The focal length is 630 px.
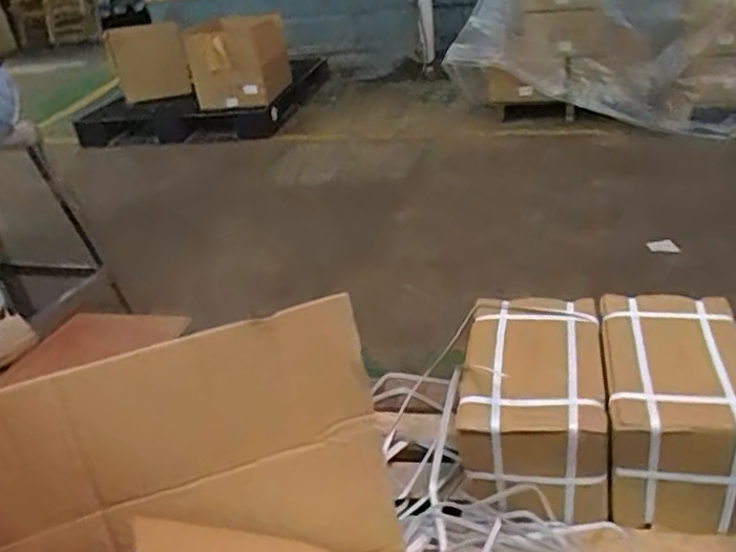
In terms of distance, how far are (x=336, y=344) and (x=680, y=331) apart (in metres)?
0.775

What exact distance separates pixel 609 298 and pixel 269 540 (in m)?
0.818

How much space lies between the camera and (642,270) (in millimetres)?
1874

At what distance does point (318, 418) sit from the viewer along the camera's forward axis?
0.423m

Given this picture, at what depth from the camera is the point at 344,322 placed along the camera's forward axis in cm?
41.6

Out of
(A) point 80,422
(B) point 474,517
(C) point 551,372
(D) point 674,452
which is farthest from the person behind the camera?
(C) point 551,372

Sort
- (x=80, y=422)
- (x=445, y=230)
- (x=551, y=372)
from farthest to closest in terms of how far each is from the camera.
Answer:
1. (x=445, y=230)
2. (x=551, y=372)
3. (x=80, y=422)

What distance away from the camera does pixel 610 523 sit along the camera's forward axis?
0.897 meters

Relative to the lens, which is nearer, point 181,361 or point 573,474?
point 181,361

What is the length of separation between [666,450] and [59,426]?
72.9 centimetres

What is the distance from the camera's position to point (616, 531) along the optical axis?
0.890 m

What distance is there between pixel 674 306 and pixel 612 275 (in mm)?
925

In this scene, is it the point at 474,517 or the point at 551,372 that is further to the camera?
the point at 551,372

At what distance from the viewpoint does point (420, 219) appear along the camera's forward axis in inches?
82.46

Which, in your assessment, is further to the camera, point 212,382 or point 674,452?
point 674,452

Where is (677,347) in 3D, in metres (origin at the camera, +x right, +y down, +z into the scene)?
(0.502, 0.117, 0.976)

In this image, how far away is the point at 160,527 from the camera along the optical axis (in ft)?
1.172

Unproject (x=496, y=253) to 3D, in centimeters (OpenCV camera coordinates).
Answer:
(45.3, -8.0, 217.7)

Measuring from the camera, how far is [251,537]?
0.394m

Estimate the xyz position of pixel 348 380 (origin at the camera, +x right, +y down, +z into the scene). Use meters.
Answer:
(-0.012, 0.069, 0.424)

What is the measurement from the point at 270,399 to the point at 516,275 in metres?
1.791

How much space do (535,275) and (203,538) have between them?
1.844 m

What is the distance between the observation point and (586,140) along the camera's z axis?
2.758m
